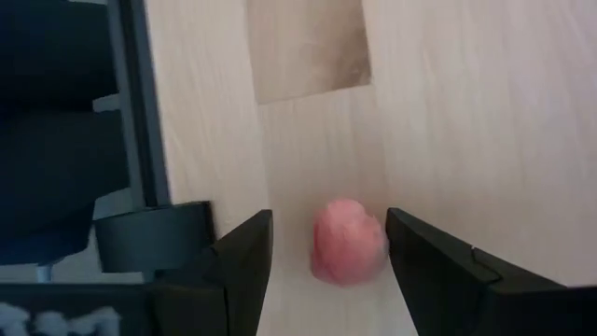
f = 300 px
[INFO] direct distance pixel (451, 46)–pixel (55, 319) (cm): 12.8
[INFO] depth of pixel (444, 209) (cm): 11.0
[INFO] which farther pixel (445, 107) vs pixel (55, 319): pixel (445, 107)
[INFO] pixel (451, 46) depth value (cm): 10.9
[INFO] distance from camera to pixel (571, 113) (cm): 10.2
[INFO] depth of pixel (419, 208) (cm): 11.2
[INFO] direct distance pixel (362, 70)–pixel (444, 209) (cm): 6.0
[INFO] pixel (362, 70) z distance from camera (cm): 11.5
